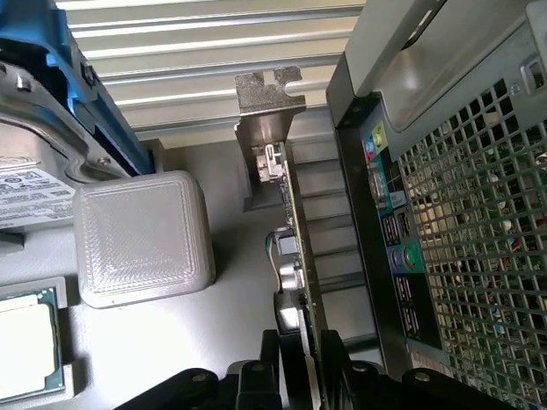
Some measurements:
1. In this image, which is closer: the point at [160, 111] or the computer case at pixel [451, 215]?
The computer case at pixel [451, 215].
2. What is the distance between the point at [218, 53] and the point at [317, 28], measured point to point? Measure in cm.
Roughly 7.8 centimetres.
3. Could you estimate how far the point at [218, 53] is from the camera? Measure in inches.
Roughly 9.9 inches.
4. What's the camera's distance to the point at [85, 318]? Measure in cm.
Roughly 19.8 centimetres.
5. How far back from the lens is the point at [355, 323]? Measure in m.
Roughly 0.215 metres.
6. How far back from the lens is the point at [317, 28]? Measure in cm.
Roughly 26.2 centimetres.
